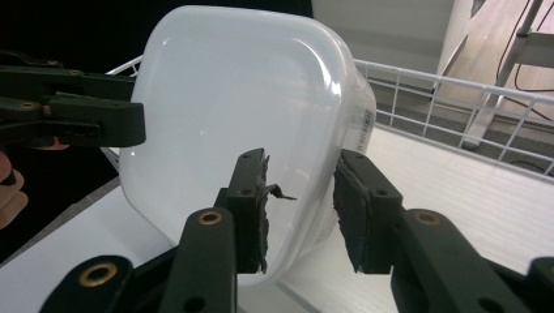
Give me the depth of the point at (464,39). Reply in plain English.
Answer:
Its depth is about 1.861 m.
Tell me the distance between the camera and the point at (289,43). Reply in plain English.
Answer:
Close to 0.127 m.
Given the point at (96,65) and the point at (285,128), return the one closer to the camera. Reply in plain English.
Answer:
The point at (285,128), it seems.
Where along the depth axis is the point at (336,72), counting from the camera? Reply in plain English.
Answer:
About 0.110 m from the camera.
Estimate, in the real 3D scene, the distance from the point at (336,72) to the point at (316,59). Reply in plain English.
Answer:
Approximately 0.013 m.
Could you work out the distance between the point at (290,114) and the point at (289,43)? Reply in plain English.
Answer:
It comes to 0.032 m.
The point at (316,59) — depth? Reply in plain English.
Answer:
Depth: 0.118 m.
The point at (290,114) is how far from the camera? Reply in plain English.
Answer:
Maybe 0.128 m.
